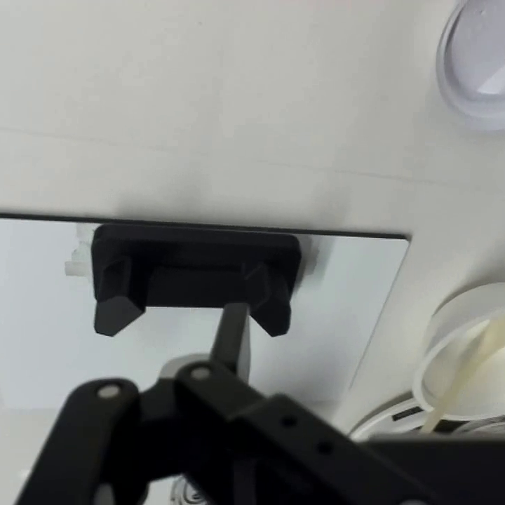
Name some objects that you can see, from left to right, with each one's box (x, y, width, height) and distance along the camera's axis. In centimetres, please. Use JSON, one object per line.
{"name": "black plastic holder", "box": [91, 224, 211, 113], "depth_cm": 32.6}
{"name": "white plastic lid", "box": [350, 398, 77, 43], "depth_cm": 51.8}

